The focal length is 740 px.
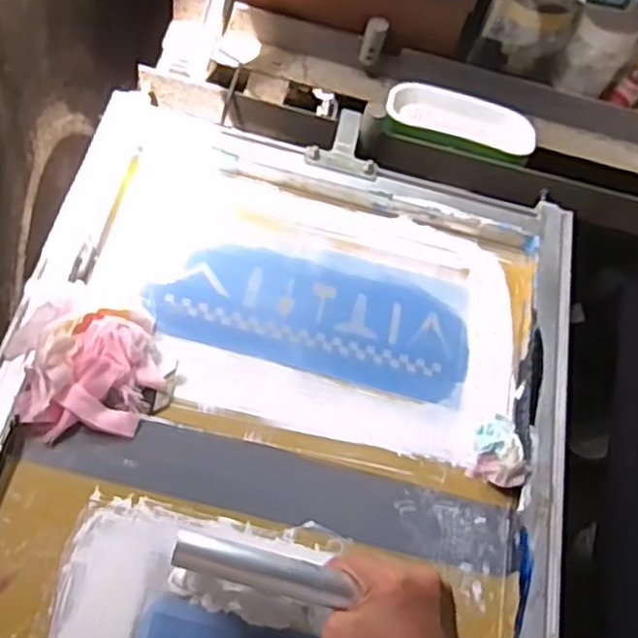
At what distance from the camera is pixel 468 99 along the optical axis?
38.81 inches

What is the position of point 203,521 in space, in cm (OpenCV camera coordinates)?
(-10.3, 18.0, 63.4)

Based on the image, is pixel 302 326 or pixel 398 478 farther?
pixel 302 326

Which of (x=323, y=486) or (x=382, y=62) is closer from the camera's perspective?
(x=323, y=486)

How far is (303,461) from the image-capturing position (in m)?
0.690

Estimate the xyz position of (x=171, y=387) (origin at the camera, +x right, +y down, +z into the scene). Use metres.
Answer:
(-0.141, 0.066, 0.693)

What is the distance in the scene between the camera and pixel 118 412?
66.3 cm

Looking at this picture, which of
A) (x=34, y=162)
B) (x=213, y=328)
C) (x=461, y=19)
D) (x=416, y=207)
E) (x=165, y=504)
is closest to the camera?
(x=165, y=504)

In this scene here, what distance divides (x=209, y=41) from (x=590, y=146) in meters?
0.524

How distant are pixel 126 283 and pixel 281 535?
0.986ft

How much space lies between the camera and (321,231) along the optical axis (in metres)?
0.851

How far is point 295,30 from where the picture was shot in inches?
39.71

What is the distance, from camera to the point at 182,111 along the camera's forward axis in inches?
35.15

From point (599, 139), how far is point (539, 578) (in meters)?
0.647

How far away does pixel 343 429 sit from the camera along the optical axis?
0.731 m

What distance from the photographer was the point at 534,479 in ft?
2.287

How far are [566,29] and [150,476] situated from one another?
2.475ft

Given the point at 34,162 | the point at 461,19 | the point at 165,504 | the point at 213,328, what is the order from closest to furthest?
1. the point at 165,504
2. the point at 213,328
3. the point at 461,19
4. the point at 34,162

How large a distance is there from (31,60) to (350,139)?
0.836 metres

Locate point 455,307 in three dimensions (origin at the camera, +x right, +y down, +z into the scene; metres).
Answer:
(0.146, -0.009, 0.825)

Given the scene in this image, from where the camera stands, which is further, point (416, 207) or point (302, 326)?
point (416, 207)

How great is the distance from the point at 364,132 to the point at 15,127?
77.3 cm

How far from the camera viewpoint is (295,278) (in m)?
0.811
